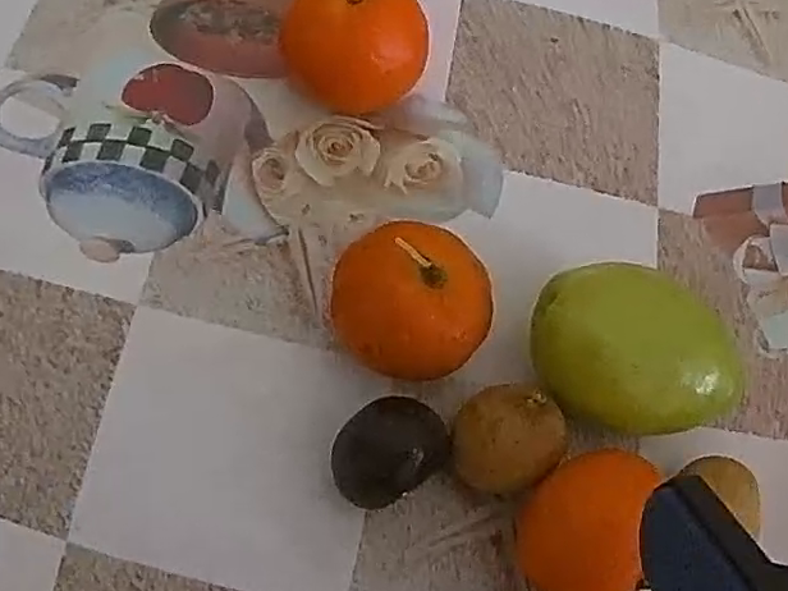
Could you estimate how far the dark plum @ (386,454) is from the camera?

16.1 centimeters

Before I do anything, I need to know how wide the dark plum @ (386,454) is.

2.8 centimeters

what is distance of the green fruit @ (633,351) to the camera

16.0 centimeters

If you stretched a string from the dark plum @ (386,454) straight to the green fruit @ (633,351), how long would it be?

5.8 centimeters

